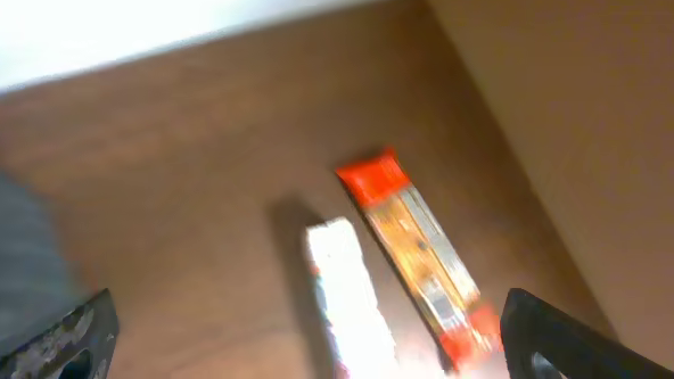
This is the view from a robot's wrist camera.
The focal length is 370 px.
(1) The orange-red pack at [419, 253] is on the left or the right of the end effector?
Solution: I'm going with right.
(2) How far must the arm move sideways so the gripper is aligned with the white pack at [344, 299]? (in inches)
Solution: About 1.3 in to the right, I think.
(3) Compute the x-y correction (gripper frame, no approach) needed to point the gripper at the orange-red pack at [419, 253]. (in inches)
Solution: Shift 5.3 in to the right and 8.8 in down.
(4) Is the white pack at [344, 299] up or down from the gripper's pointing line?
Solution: In the gripper's frame, pointing straight at the white pack at [344, 299] requires the gripper to move down.
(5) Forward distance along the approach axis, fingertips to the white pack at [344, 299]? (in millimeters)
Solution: 243 mm or so.
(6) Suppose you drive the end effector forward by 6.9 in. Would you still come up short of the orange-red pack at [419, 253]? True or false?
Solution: true
